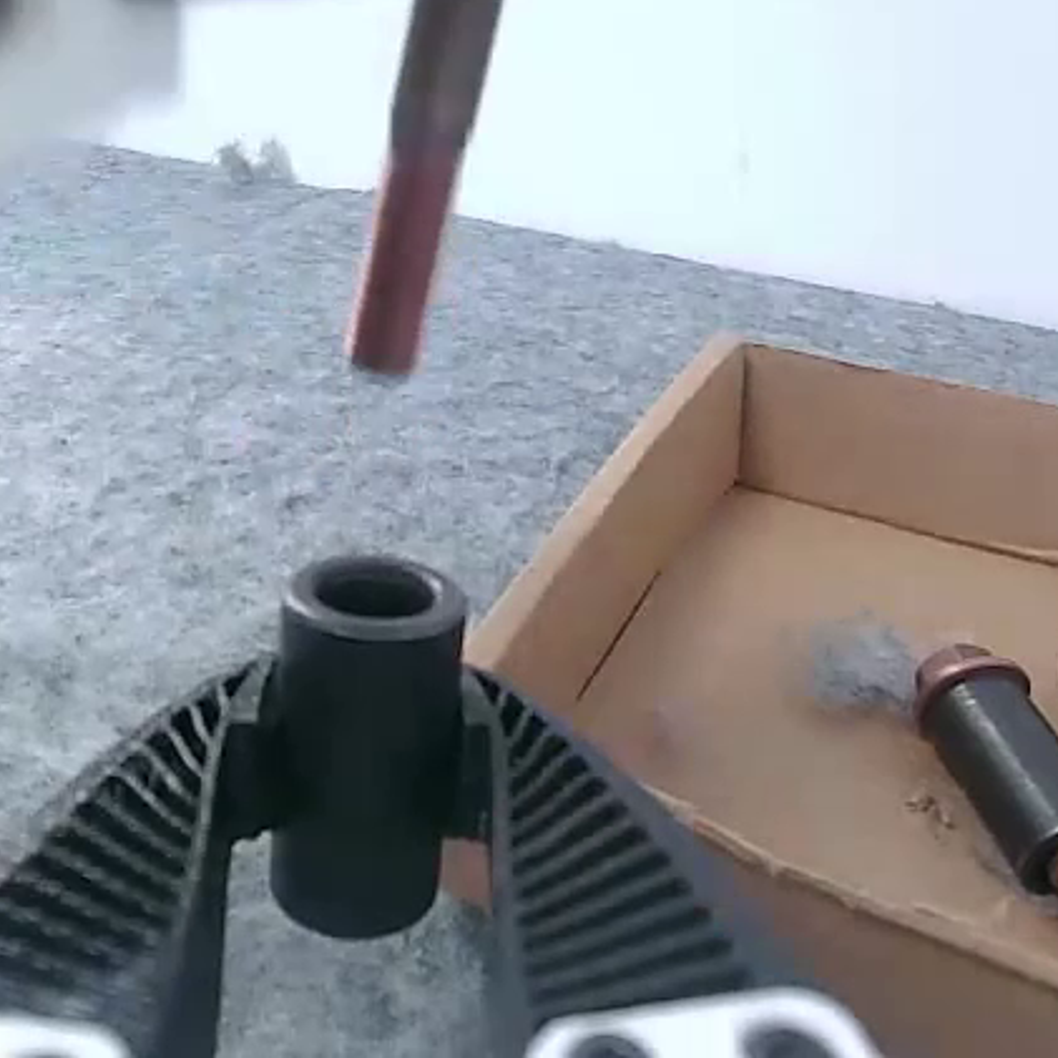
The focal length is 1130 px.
- Planning a pinch grasp on the sleeve: how wide is it?
Options: 3 cm | 2 cm
- 2 cm
- How long is the sleeve, measured along its longest visible side?
Options: 4 cm | 2 cm
- 4 cm
